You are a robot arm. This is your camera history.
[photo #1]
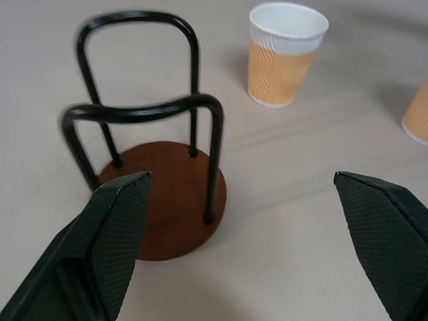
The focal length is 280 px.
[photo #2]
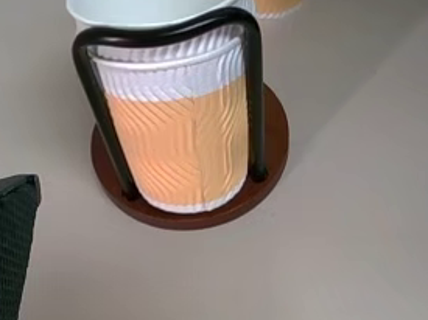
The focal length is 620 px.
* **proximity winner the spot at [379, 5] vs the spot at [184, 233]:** the spot at [184, 233]
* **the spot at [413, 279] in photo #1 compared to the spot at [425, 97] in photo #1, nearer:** the spot at [413, 279] in photo #1
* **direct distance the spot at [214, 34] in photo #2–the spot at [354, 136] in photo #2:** 13.7 cm
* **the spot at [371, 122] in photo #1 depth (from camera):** 29.7 cm
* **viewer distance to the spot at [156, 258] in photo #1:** 18.8 cm
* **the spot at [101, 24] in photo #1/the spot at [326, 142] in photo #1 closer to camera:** the spot at [101, 24] in photo #1
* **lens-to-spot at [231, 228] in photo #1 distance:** 21.1 cm
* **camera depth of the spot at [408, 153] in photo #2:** 31.6 cm
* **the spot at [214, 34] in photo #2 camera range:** 21.2 cm
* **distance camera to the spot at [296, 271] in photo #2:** 28.6 cm
